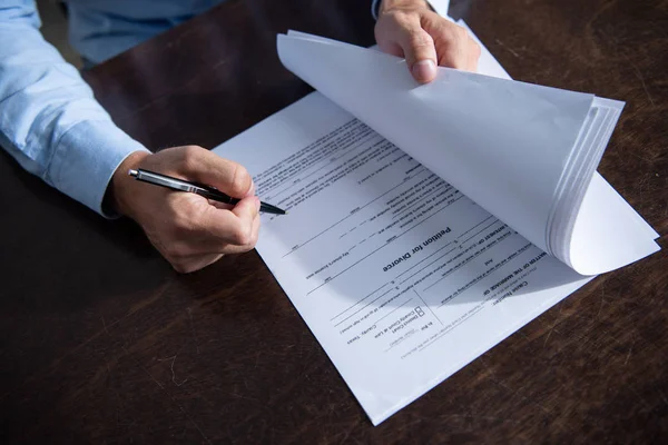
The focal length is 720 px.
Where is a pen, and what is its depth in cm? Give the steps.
Position in the image: (195, 189)
Edges: (128, 171), (285, 213)
Apparent size = √((285 - 128)² + (213 - 171)²) = 163 px
True size ≈ 11.9 cm
Depth = focal length · true size / apparent size = 720 · 11.9 / 163 = 52.6 cm
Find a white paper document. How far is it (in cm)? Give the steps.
Position in the image: (405, 238)
Edges: (215, 151), (556, 302)
Apparent size = √((556 - 215)² + (302 - 151)²) = 373 px
True size ≈ 27.6 cm
Depth = focal length · true size / apparent size = 720 · 27.6 / 373 = 53.3 cm
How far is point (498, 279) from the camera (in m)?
0.513
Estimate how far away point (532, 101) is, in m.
0.504
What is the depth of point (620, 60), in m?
0.595
